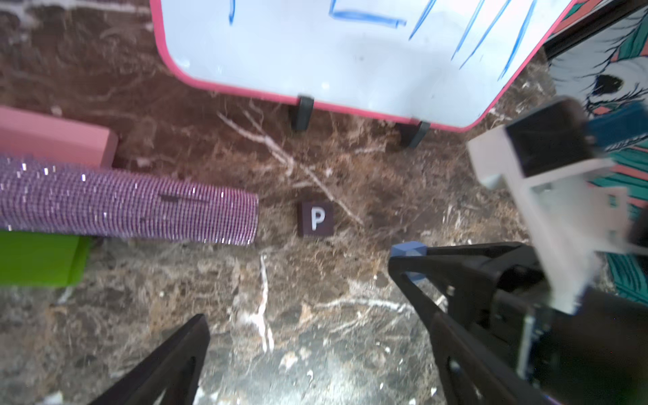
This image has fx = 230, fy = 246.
Q: What would it take, sideways and vertically, for the arm to point at the whiteboard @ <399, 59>? In inches, please.
A: Translate 2.9 in right and 3.9 in up.
Q: Before approaching the pink block @ <50, 138>, how far must I move horizontally and vertically to be lined up? In inches, please.
A: 6.6 in left and 2.1 in up, then it's aligned.
Q: Say whether the arm needs to shift left or right to align with the glittery purple tube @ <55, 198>.
A: Easy: left.
Q: I'm the arm. In my wrist camera, how far is the glittery purple tube above or below where I'm pointing? In inches, please.
A: About 1.3 in up.
Q: How far does the TCP still need to travel forward to reach the level of the green block @ <57, 252>? In inches, please.
A: Looks like 1.7 in.
Q: Could you estimate how far the pink block @ <50, 138> is from the camera? In inches, please.
A: It's 5.6 in away.
Q: how far ahead of the gripper tips is the whiteboard along its axis
In inches, please.
A: Something like 6.8 in.
